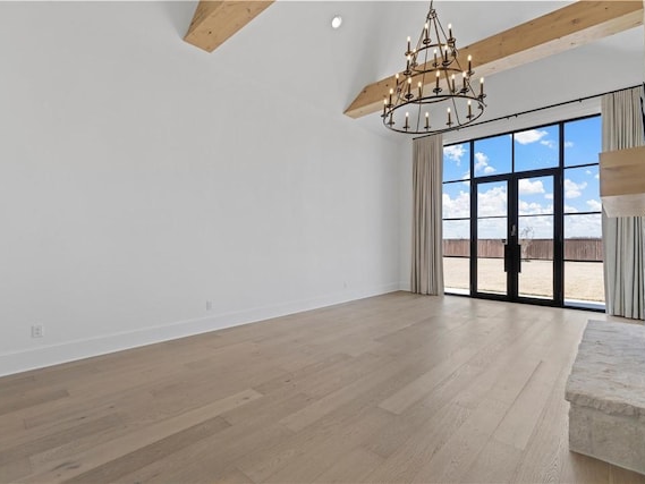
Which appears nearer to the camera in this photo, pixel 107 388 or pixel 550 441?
pixel 550 441

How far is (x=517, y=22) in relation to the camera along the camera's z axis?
4358 millimetres

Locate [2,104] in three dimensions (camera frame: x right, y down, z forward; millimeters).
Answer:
(-2700, -1158, 2696)

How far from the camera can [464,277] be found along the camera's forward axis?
22.0 feet

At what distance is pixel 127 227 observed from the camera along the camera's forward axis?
3396 millimetres

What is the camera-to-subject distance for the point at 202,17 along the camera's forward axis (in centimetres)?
349

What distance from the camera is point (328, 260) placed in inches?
227

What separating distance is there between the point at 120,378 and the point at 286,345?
5.05 feet

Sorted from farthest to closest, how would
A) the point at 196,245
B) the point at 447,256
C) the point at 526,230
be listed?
the point at 447,256, the point at 526,230, the point at 196,245

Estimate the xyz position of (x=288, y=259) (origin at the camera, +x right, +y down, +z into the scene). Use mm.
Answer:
(-533, 263, 5059)

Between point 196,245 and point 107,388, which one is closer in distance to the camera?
point 107,388

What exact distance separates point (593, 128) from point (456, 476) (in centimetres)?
594

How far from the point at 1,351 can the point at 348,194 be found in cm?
512

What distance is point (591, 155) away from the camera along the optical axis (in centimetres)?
526

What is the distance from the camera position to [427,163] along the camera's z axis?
271 inches

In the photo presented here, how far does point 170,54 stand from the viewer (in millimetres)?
3678

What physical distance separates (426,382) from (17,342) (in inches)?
137

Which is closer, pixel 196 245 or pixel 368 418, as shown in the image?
pixel 368 418

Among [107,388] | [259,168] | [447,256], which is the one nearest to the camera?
[107,388]

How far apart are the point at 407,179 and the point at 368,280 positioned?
2.49 meters

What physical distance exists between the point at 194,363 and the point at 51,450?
129 cm

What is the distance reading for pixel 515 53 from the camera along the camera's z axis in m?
4.06

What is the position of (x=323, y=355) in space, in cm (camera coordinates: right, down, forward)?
(1, 111, 320)
